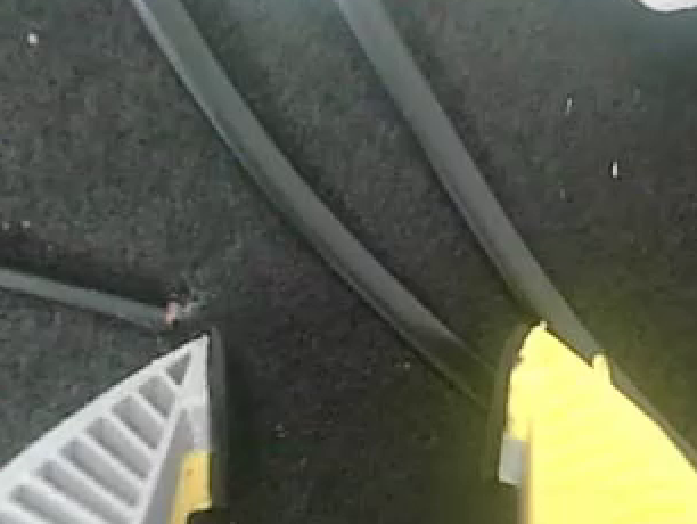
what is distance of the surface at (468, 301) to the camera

About 122 mm from the camera.

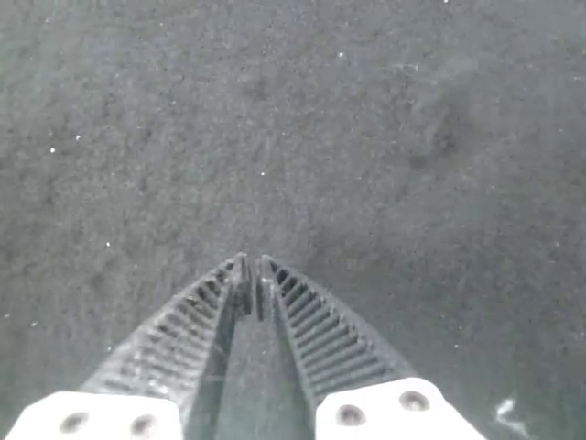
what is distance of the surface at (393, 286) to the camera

About 151 mm from the camera.

